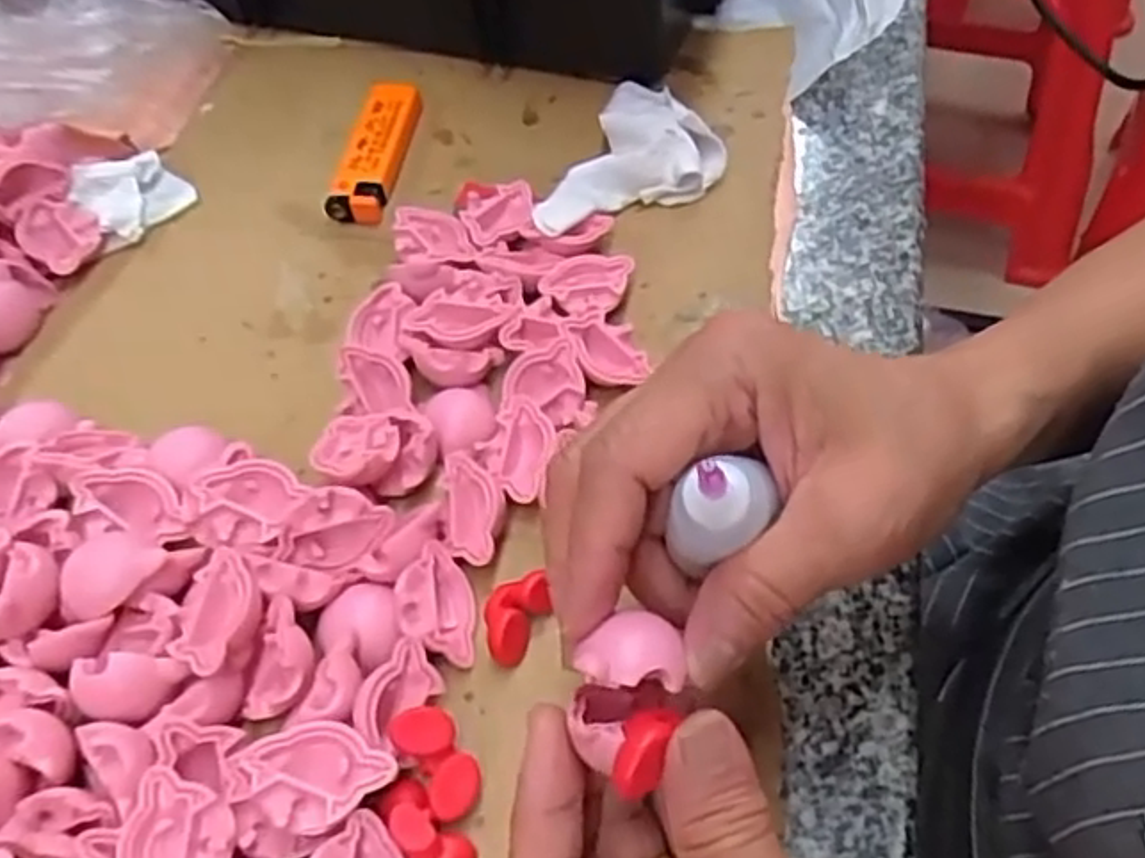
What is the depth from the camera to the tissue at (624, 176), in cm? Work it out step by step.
Edge pixels: (659, 90), (558, 235)
True span across the line of sight: about 7.6 cm
Span in pixels = sqrt((659 - 558)^2 + (235 - 90)^2) = 177 px
Focal length: about 1030 px
Depth = focal length * true span / span in pixels = 1030 * 7.6 / 177 = 44.2 cm
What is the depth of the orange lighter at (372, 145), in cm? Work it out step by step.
Edge pixels: (399, 82), (348, 223)
True span across the line of sight: about 6.5 cm
Span in pixels = sqrt((399 - 348)^2 + (223 - 82)^2) = 150 px
Depth = focal length * true span / span in pixels = 1030 * 6.5 / 150 = 44.6 cm
